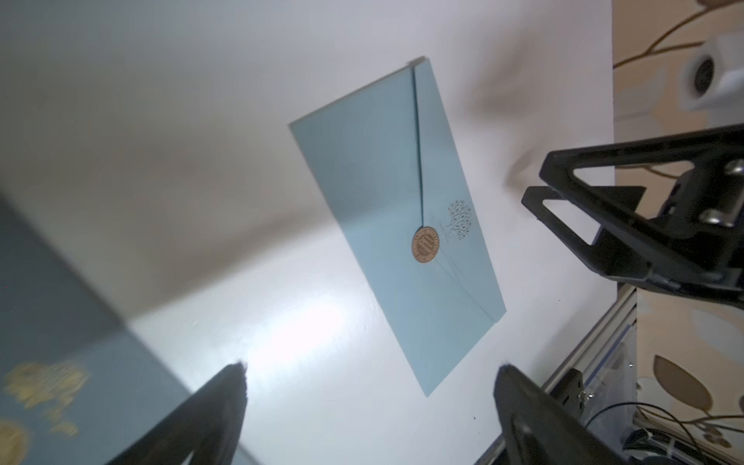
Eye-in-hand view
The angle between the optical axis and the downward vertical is 30°.
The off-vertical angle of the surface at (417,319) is 90°.
